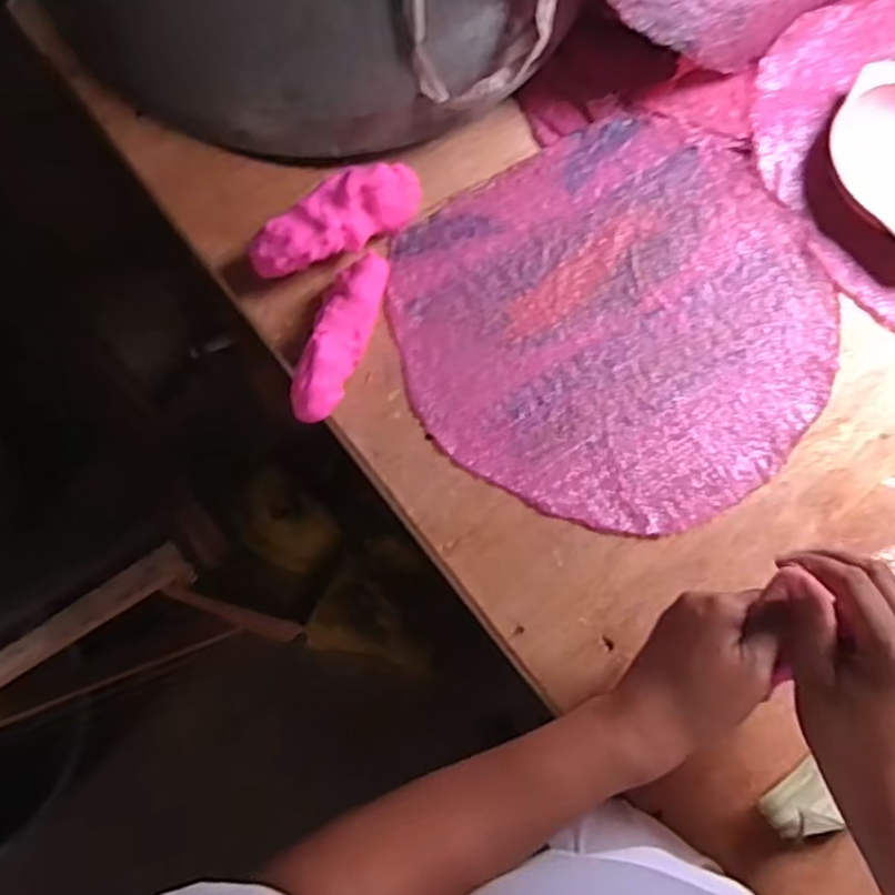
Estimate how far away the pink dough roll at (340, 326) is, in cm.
52.8
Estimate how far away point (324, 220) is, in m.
0.535
